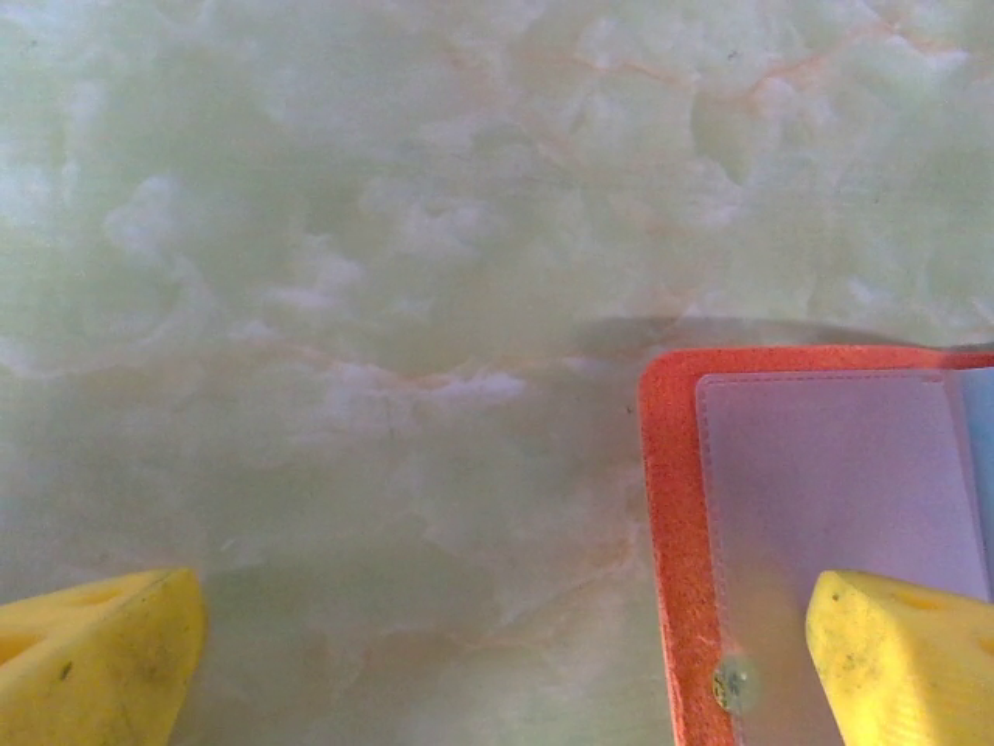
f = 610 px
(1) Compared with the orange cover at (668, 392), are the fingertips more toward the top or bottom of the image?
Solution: bottom
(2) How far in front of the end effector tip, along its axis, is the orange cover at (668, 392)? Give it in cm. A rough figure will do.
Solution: roughly 3 cm
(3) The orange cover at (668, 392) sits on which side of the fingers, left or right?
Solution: right
